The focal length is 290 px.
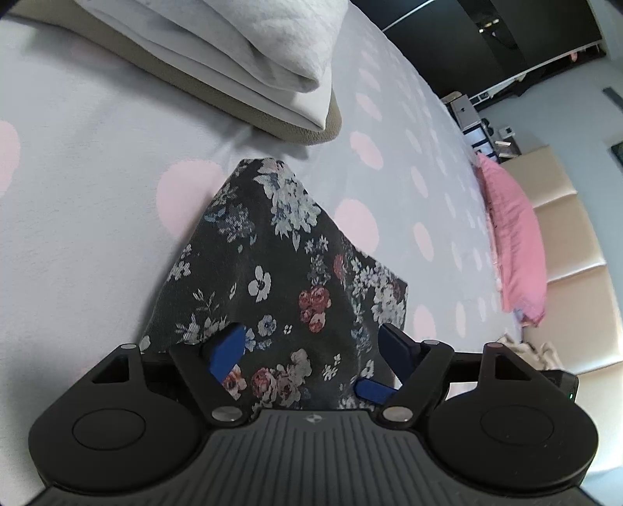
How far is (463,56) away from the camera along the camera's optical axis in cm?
149.2

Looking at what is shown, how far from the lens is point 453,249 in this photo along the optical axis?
0.55 metres

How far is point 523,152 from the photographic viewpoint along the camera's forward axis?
4.621 ft

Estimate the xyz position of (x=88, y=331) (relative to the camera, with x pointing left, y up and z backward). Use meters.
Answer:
(0.119, -0.037, -0.115)

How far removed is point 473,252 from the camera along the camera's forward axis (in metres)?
0.67

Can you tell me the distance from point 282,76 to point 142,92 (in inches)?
4.35

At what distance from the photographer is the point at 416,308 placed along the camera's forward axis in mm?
359

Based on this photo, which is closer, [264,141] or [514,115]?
[264,141]

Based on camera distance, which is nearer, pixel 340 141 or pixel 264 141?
pixel 264 141

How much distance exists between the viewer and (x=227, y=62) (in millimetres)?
159

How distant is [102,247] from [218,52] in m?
0.14

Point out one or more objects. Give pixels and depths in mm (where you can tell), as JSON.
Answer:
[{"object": "dark floral garment", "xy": [280, 257]}, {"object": "beige padded headboard", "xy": [572, 234]}, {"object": "pink pillow", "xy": [513, 241], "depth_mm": 897}]

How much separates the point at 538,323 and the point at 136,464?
1361 millimetres

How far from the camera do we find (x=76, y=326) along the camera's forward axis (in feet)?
0.36

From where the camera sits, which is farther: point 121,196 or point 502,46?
point 502,46

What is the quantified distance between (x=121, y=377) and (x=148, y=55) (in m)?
0.22

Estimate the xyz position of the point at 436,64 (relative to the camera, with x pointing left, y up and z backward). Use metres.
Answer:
(-0.885, 1.433, -1.611)

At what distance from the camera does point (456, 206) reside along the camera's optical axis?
2.178 feet
